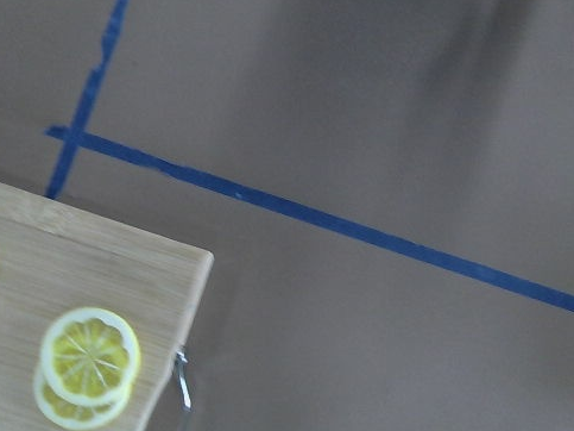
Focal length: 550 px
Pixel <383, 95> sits 352 millimeters from the camera.
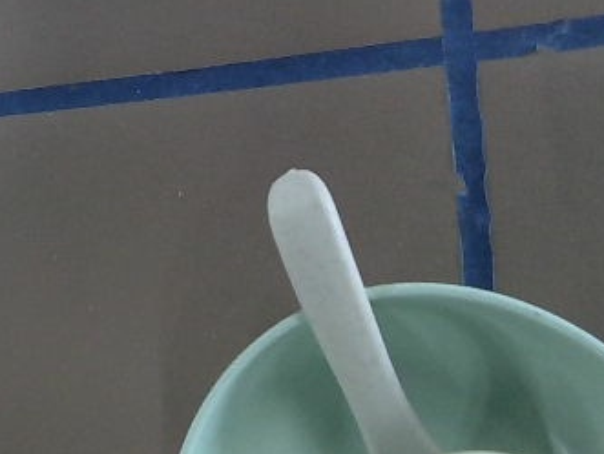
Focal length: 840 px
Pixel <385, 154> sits 278 millimeters from the camera.
